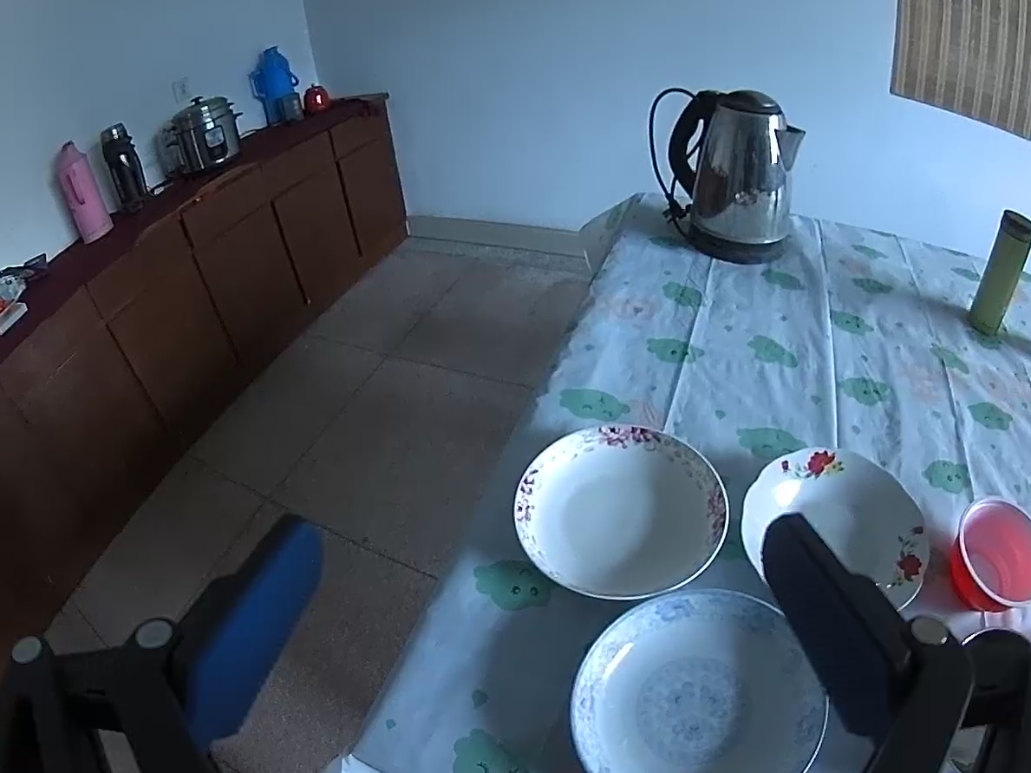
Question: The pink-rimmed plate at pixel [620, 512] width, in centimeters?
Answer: About 17.4 centimeters across.

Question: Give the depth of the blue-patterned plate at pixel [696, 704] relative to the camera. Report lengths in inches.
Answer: Roughly 11.9 inches.

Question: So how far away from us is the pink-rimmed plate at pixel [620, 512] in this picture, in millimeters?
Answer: Roughly 440 millimeters.

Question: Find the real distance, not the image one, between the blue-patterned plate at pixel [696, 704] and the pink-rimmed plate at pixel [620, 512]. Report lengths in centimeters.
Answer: The distance is about 18.0 centimeters.

